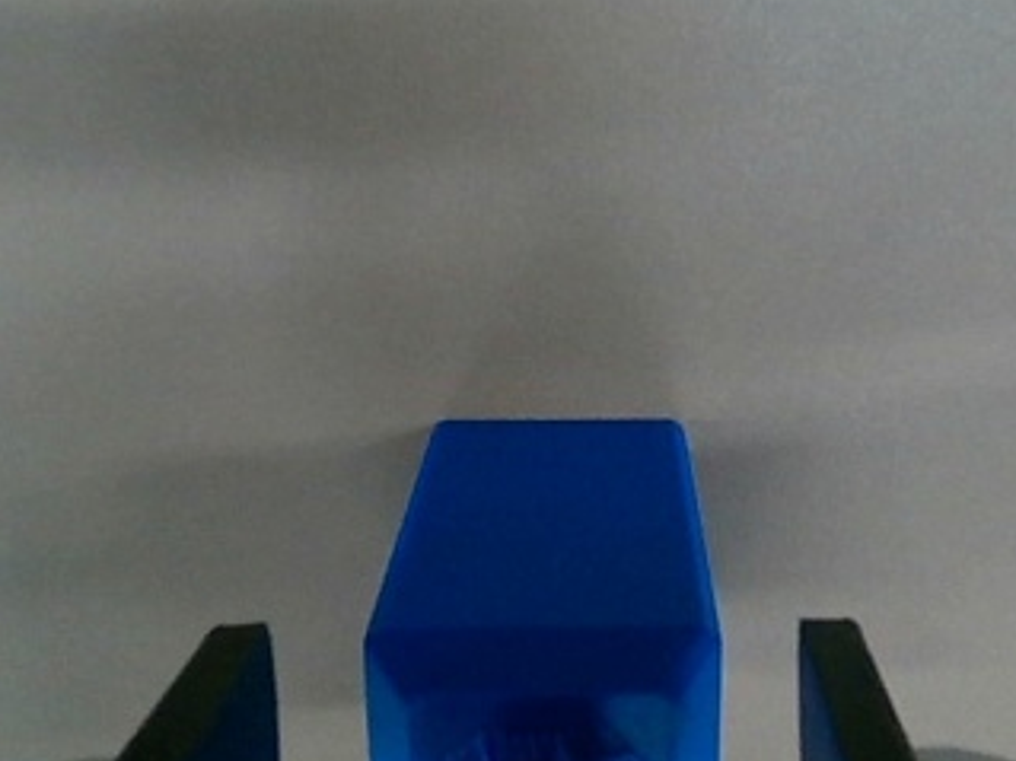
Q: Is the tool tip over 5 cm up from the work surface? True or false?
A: True
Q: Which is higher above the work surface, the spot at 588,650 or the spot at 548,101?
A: The spot at 588,650
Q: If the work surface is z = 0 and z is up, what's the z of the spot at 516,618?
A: 6.3 cm
